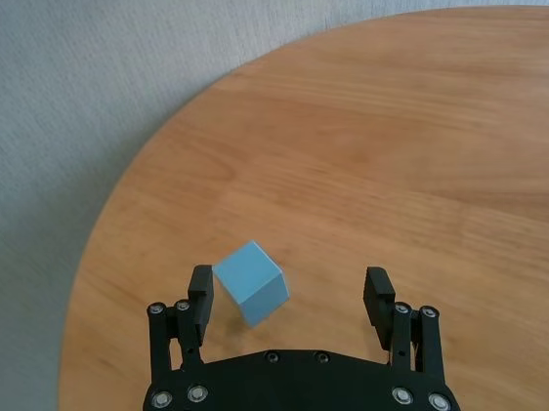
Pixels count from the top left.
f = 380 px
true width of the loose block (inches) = 1.2
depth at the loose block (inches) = 8.2
